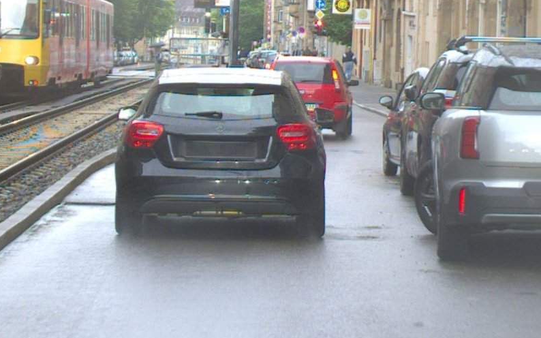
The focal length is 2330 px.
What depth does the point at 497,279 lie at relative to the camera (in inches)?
664

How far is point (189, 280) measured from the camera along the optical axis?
15598 millimetres

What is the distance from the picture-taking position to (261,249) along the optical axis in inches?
730

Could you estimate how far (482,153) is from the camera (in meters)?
17.0

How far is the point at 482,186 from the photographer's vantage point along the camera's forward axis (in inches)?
669

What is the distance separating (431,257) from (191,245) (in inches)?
81.5

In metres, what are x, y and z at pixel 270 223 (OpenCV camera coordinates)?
(0.00, 0.43, 18.84)

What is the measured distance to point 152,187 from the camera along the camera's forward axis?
1865 cm

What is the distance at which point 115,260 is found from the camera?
18631 millimetres

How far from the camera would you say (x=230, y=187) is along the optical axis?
61.2 feet

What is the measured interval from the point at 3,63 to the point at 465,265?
45.5 meters

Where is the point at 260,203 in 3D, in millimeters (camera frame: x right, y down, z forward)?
(-81, 274, 18595)

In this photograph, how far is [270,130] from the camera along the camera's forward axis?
61.7 feet

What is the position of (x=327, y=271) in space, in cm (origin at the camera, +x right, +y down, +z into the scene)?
(40, 72, 1652)
